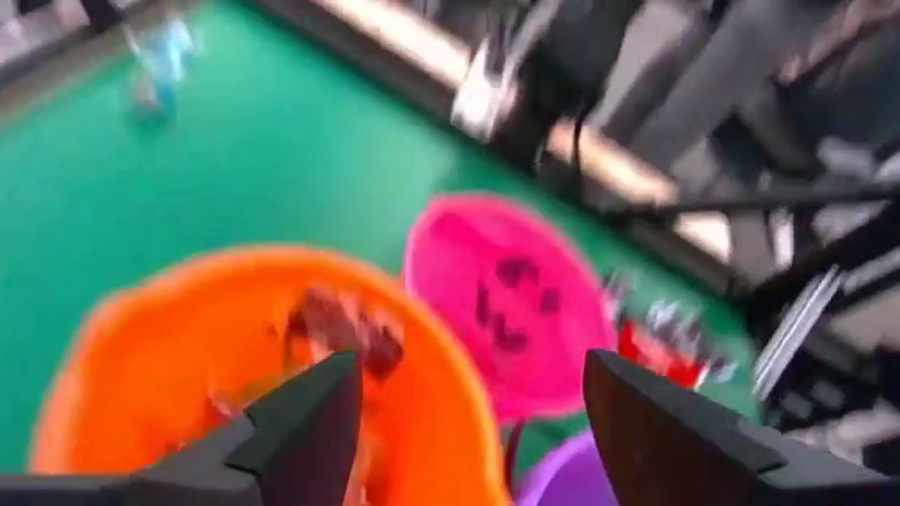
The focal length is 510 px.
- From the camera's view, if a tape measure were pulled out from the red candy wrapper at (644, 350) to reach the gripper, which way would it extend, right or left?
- left
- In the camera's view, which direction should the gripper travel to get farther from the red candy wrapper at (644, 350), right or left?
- left
